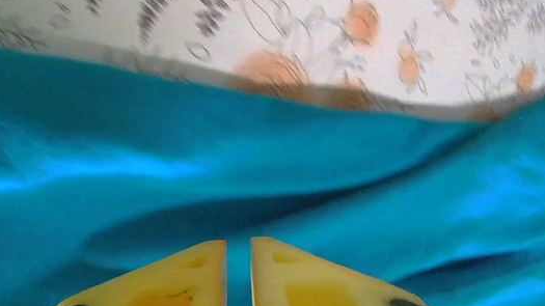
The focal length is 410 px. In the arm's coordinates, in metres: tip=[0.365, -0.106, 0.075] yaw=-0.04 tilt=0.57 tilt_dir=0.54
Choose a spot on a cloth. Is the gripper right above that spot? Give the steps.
Cloth: at (52, 175)
Going straight down, the gripper lands at: (169, 195)
Offset right in the image ≈ -0.036 m
Offset up in the image ≈ 0.013 m
Image right, in the arm's axes = (cos(yaw), sin(yaw)) = (cos(-0.04), sin(-0.04)) = (0.999, -0.040)
Image up, in the arm's axes = (-sin(yaw), cos(yaw)) = (0.040, 0.999)
Move = offset right × image right + offset up × image up = -0.036 × (0.999, -0.040) + 0.013 × (0.040, 0.999) = (-0.035, 0.014) m
Target = tip + move = (0.365, -0.106) + (-0.035, 0.014) = (0.330, -0.092) m
Length of the move = √((-0.035)² + 0.014²) = 0.038 m
Lined up (within 0.02 m)? 0.038 ≥ 0.02, so no
